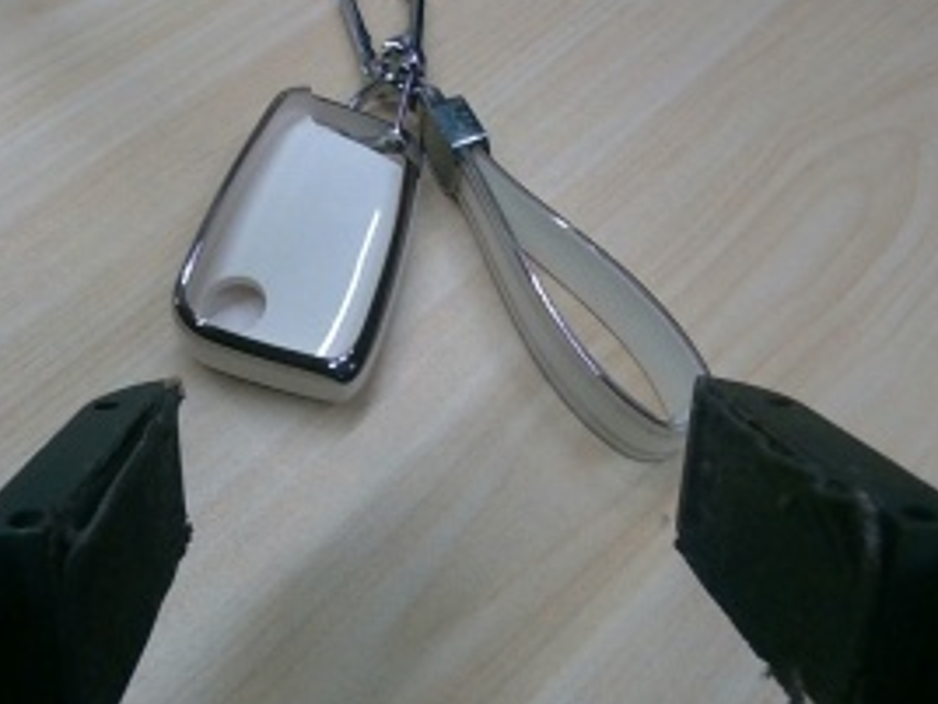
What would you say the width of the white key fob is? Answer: 1.6 inches
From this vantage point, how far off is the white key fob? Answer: 6.0 inches
